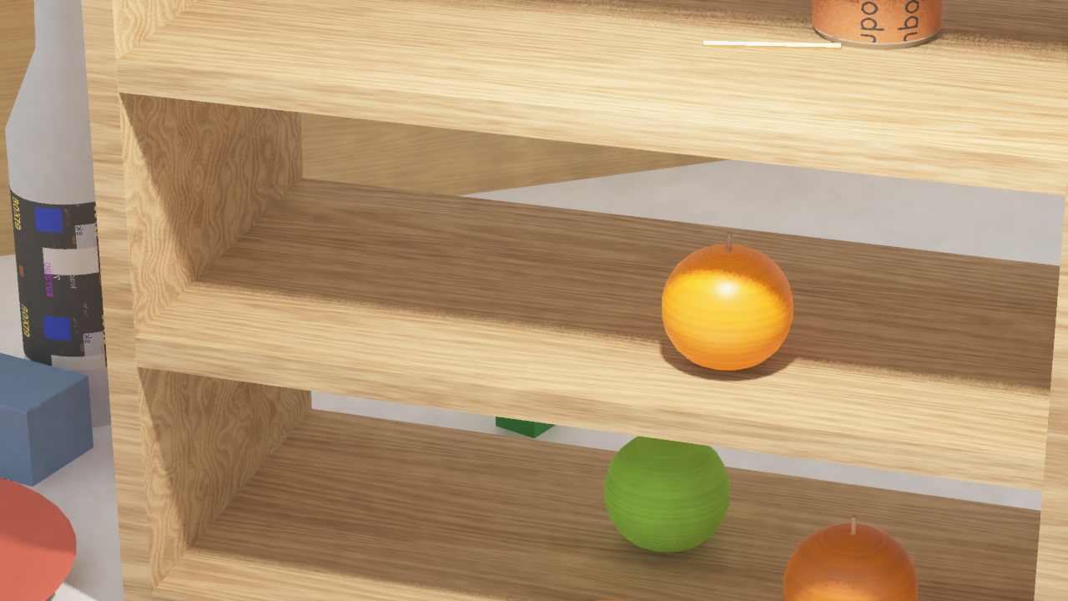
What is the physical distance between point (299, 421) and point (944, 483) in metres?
0.39

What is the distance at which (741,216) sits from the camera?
6.858 feet

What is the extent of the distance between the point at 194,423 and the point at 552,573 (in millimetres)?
215

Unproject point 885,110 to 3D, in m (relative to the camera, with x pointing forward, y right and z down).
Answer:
(1.365, 0.168, -0.091)

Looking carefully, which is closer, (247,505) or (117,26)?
(117,26)

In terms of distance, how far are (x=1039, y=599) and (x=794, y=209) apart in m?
0.74

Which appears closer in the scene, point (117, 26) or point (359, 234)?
point (117, 26)

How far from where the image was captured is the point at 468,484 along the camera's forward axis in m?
1.67

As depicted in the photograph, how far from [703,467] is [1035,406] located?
22.1 cm

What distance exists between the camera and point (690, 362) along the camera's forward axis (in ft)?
4.81

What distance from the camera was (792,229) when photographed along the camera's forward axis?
81.38 inches

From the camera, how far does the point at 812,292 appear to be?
154.7cm

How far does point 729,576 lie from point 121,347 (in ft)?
1.17

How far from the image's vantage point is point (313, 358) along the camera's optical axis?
147.3cm

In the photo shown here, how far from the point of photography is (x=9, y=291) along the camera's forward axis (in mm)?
1971

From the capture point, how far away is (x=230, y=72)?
1418mm

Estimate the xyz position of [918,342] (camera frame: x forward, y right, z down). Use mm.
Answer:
(1488, 200, 22)

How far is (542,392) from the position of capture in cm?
143.5

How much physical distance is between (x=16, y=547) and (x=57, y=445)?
4.49 inches

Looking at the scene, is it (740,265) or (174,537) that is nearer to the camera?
(740,265)

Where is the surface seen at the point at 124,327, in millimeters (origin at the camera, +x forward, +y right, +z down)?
(1496, -214, 14)
